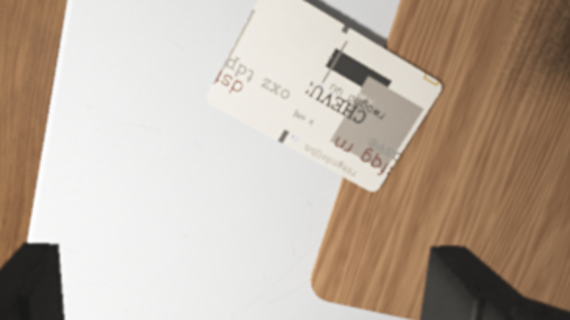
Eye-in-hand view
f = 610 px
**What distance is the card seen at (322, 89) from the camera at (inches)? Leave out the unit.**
10.2

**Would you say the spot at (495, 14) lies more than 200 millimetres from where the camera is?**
yep

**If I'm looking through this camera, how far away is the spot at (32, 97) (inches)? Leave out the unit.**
35.6

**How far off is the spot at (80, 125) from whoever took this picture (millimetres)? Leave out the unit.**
250

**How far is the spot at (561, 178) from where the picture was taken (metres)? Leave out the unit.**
0.288

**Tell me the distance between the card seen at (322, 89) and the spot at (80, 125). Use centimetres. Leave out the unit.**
10.3

